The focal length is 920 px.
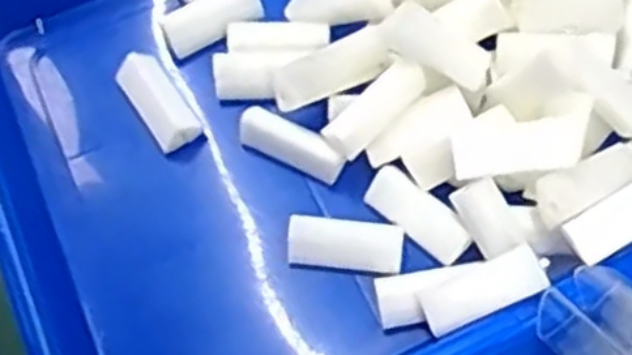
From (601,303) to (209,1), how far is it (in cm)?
21.3

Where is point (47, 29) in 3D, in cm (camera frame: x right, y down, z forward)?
(-12.5, -6.9, 43.0)

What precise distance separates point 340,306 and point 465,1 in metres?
0.137

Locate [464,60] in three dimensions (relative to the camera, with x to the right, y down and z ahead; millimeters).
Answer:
(61, -48, 376)

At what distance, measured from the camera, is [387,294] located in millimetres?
357

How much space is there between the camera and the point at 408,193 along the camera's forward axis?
37.8 centimetres

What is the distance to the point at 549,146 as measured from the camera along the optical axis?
35.2 centimetres

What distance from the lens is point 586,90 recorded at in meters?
0.353

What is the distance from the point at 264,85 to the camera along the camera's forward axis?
0.410 m

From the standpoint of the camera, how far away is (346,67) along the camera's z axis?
378 mm

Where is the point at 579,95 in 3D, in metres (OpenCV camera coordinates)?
(0.103, -0.032, 0.356)

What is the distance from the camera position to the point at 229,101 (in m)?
0.409

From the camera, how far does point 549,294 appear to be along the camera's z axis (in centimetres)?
33.6

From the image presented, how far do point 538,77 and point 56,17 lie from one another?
0.226 meters

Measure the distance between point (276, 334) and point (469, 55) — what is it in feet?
0.451

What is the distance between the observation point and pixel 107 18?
43.9 cm

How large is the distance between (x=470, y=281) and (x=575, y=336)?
0.042m
